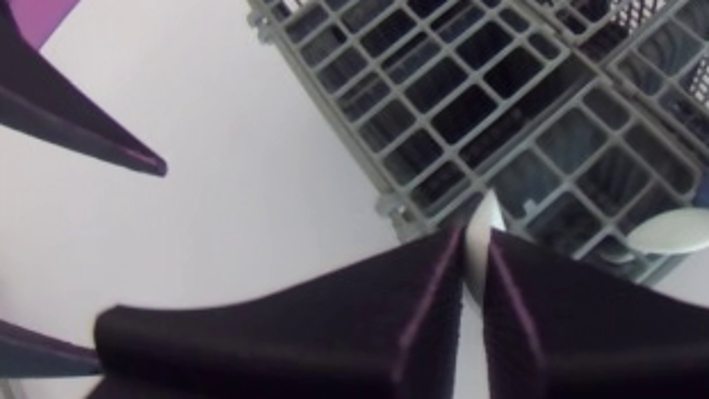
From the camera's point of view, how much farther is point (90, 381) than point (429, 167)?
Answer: 7.4in.
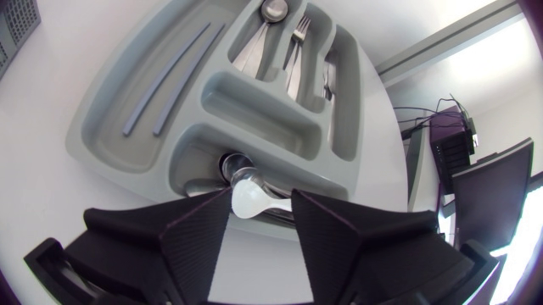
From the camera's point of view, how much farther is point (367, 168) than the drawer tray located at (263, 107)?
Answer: 4.5in.
